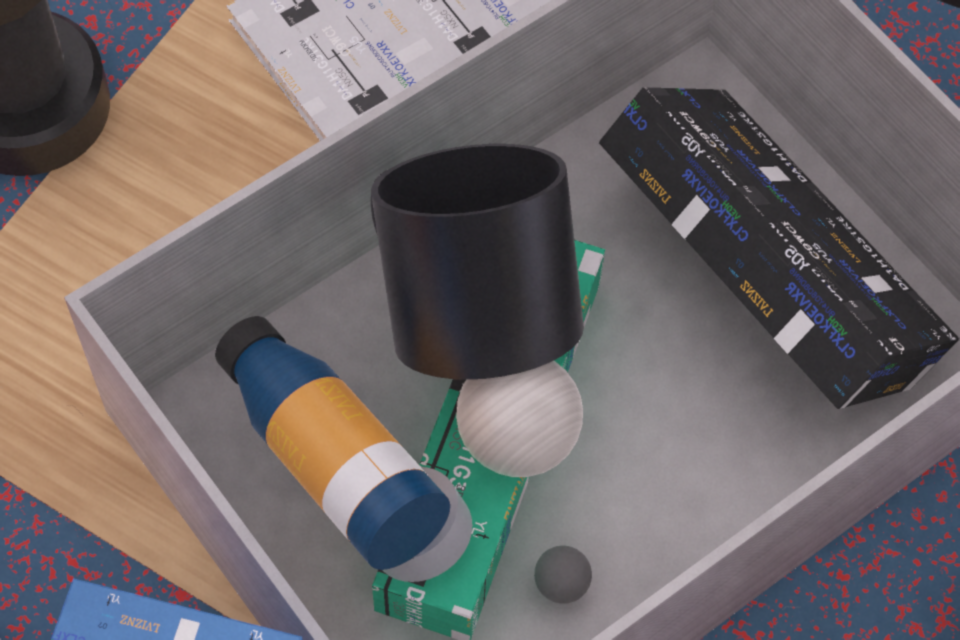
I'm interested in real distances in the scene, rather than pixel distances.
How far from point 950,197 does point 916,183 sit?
0.024m

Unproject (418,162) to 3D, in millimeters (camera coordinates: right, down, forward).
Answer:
(-28, -72, 903)

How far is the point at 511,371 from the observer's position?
86.4cm

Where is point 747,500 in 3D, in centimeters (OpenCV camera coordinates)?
(12.7, 8.6, 94.7)

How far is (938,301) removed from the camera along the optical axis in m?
0.997

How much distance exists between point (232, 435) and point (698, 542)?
228mm

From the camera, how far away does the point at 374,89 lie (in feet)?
3.393

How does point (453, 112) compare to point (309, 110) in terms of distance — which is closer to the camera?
point (453, 112)

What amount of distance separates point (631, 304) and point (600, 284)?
0.019m

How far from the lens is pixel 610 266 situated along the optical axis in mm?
1002

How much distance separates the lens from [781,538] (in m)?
0.857

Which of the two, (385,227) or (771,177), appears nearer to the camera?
(385,227)

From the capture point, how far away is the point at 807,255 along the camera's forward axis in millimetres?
919

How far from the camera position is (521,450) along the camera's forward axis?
2.848 feet

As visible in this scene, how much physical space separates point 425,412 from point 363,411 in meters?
0.104

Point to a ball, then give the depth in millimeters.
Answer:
(521, 420), 864 millimeters

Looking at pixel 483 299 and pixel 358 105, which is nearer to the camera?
pixel 483 299

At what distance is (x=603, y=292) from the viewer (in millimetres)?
995
